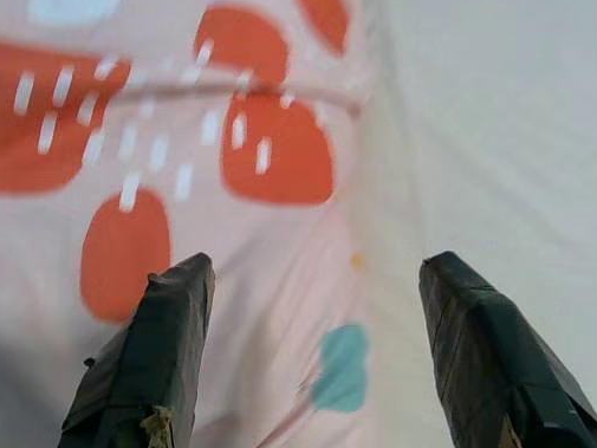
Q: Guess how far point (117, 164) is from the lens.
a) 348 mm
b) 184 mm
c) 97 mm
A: b
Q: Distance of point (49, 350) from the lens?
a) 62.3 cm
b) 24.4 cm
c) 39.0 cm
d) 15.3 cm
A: d
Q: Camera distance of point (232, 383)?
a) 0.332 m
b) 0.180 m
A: b
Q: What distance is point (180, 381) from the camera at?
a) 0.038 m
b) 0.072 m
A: b
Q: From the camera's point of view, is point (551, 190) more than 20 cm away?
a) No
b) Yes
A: b
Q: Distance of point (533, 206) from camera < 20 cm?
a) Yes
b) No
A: b
